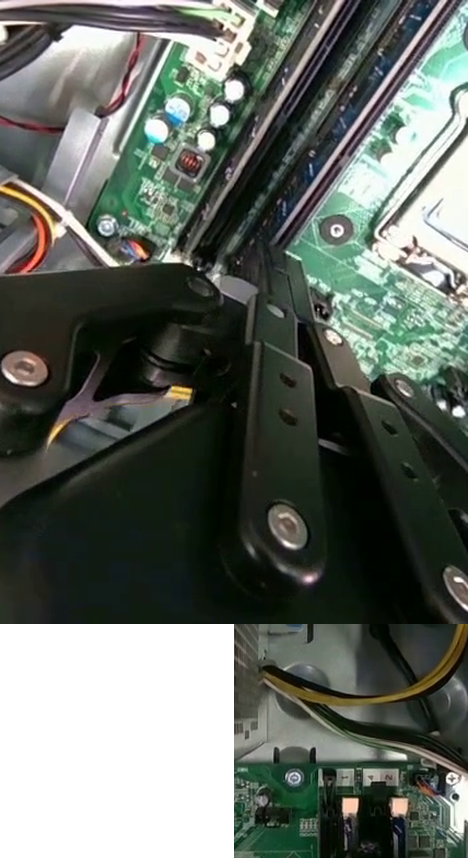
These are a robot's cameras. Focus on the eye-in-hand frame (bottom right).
[request] Measure the spot at (321, 635) to the pale end latch at (350, 806), straight line. Report lengths in cm.
[reply] About 8.4 cm
[request] Range to the pale end latch at (350, 806)? Report lengths in cm.
[reply] About 18.3 cm
[request] Estimate how far from the lens the spot at (306, 819) is. Report lengths in cm.
[reply] About 20.3 cm
[request] Say the depth of the spot at (243, 837). Report lengths in cm.
[reply] About 20.0 cm
